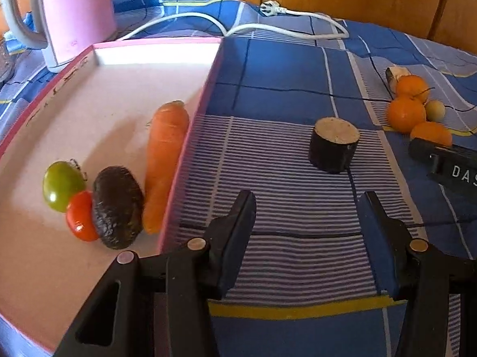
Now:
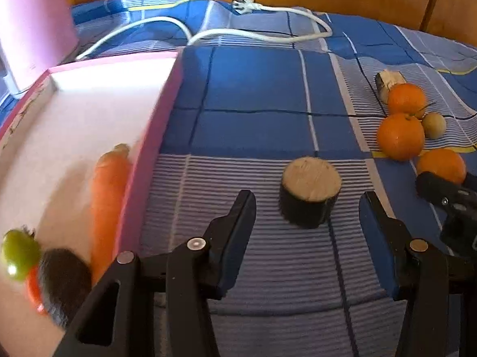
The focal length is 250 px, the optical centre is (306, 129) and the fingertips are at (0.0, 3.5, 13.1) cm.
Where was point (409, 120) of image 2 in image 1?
[413, 100]
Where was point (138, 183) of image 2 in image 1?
[192, 131]
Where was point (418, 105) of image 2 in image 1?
[421, 89]
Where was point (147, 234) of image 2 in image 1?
[197, 171]
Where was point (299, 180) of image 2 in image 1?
[327, 130]
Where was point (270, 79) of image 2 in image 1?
[297, 67]
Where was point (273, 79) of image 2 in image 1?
[300, 67]
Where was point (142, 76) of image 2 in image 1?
[187, 55]
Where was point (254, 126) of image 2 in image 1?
[286, 100]
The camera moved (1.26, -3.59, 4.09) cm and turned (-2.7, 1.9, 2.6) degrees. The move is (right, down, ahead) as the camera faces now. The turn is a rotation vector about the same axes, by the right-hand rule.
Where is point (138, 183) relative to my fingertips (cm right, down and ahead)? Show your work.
Same point in image 1: (192, 131)
Lens distortion: too large to triangulate
Depth ≈ 11.3 cm
Right of the camera ≈ -9.3 cm
Down from the camera ≈ 3.0 cm
Offset = (right, down, depth) - fingertips = (-9.3, 3.0, 11.3) - (0.0, 3.5, 13.1) = (-9.3, -0.5, -1.8) cm
Between the fingers? no
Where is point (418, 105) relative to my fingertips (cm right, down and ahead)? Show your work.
Same point in image 1: (421, 89)
Lens distortion: too large to triangulate
Depth ≈ 21.4 cm
Right of the camera ≈ 10.4 cm
Down from the camera ≈ -2.2 cm
Offset = (right, down, depth) - fingertips = (10.4, -2.2, 21.4) - (0.0, 3.5, 13.1) = (10.4, -5.7, 8.3) cm
Between the fingers? no
